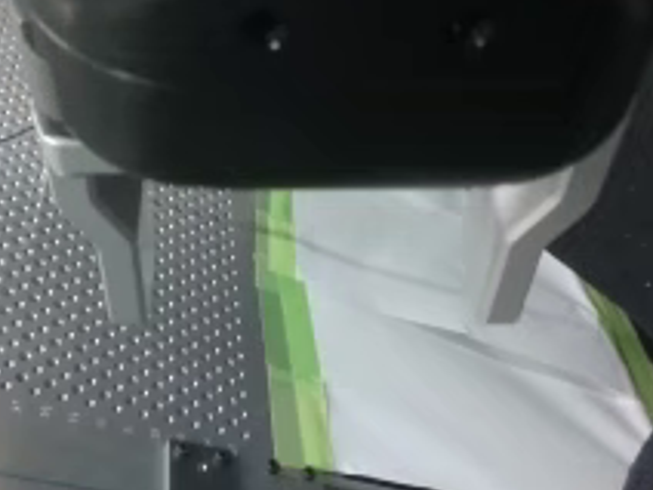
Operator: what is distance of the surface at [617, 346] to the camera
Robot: 103.3cm
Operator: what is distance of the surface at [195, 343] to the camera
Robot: 75.0cm
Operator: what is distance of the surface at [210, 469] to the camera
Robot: 63.1cm
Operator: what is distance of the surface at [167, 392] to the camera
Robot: 69.7cm
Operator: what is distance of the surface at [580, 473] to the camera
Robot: 84.5cm
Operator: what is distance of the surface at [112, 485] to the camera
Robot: 58.9cm
